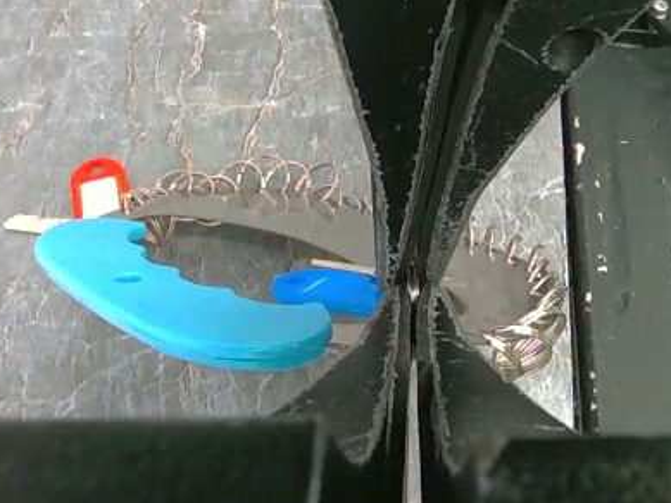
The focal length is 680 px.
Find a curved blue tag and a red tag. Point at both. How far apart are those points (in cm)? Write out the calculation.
Curved blue tag: at (204, 326), depth ≈ 14.5 cm
Red tag: at (97, 185), depth ≈ 28.1 cm
Gap in the image plane ≈ 9.7 cm
Depth gap = 28.1 - 14.5 = 13.6 cm
Straight-line distance = √(gap in the image plane² + depth gap²) = √(9.7² + 13.6²) = 16.7 cm
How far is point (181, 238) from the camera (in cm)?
27.3
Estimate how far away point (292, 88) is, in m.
0.318
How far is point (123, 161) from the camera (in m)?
0.291
